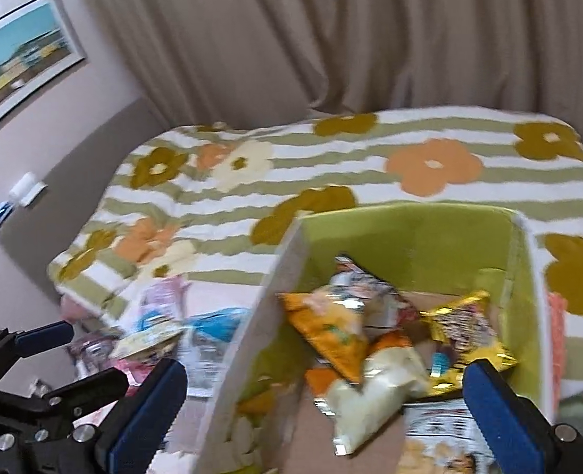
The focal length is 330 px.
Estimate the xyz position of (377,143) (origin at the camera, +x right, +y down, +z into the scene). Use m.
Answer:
(0.290, -0.329, 1.070)

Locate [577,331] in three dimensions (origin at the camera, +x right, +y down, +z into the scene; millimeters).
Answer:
(462, 142, 360)

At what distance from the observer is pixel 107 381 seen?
140 mm

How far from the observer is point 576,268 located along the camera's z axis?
0.439m

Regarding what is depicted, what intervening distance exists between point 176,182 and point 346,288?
121.5 centimetres

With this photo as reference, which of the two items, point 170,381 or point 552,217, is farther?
point 552,217

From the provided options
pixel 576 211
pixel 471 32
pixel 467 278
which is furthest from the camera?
pixel 471 32

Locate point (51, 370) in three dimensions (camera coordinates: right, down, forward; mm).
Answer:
(-1213, 608, 1190)

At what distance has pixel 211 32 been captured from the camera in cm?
135.7

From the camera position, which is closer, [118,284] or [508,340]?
[508,340]

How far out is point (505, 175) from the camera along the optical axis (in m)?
0.745

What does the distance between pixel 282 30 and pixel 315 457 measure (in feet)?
4.993

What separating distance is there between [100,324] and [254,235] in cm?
66.2

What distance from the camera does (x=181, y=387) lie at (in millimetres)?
99

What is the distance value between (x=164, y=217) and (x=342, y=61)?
3.186ft

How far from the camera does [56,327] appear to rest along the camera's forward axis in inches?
8.08

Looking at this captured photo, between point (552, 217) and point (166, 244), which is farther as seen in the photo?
point (166, 244)

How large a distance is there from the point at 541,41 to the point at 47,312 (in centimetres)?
243.3

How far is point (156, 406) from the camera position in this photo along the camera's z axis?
3.25 inches

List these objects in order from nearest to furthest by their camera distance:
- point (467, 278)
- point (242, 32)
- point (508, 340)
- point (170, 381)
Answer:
1. point (170, 381)
2. point (508, 340)
3. point (467, 278)
4. point (242, 32)

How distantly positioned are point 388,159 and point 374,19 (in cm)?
62.3

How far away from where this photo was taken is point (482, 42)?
945 mm

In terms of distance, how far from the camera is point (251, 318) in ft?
0.974
